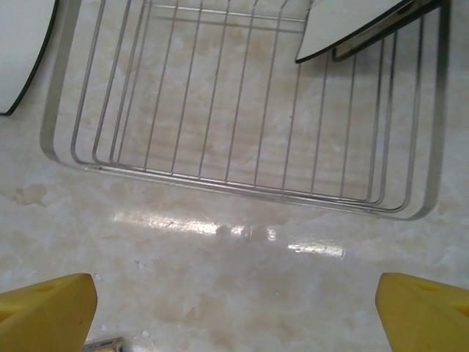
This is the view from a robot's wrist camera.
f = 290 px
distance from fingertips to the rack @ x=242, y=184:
24 centimeters
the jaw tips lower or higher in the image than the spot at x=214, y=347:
higher
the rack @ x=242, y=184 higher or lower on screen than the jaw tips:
higher
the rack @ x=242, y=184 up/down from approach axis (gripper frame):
down 8 centimeters
